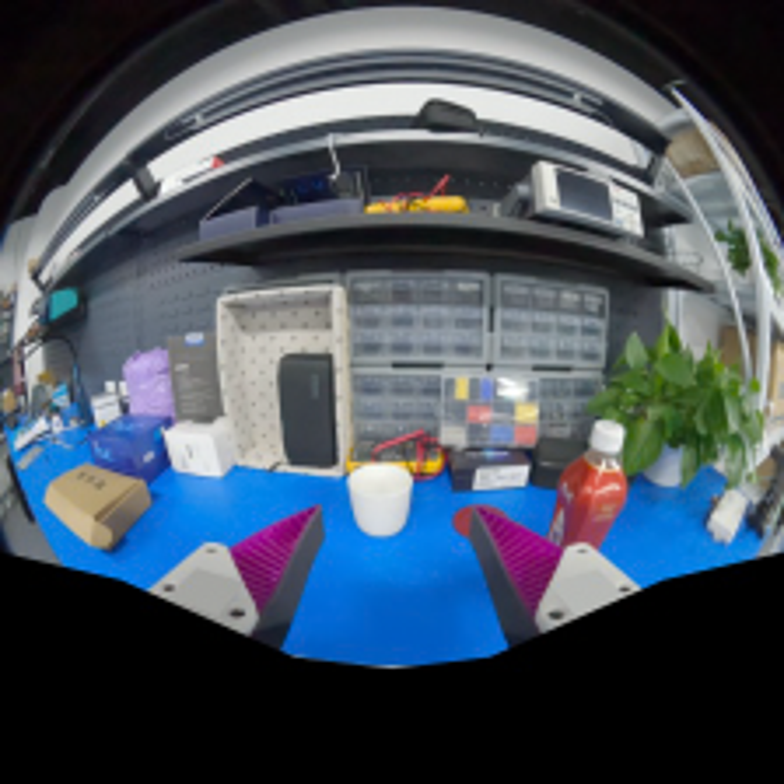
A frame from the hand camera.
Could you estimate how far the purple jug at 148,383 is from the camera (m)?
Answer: 0.565m
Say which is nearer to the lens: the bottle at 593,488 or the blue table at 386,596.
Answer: The bottle
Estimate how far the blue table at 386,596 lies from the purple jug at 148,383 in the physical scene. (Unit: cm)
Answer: 69.9cm
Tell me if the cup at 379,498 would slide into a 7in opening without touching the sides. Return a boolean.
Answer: True
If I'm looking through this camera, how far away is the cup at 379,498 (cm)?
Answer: 36.4cm
